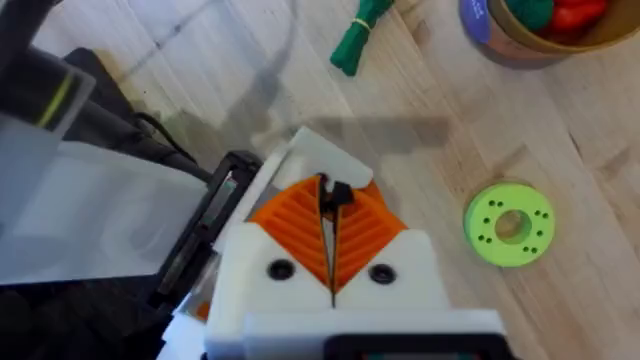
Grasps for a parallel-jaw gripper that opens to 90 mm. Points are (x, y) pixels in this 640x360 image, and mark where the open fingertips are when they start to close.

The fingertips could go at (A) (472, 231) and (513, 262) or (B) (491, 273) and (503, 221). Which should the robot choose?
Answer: B

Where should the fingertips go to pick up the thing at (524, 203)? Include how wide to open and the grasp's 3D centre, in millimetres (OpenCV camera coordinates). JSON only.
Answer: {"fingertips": [[505, 221], [532, 178]], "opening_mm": 52, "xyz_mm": [206, 27, 388]}

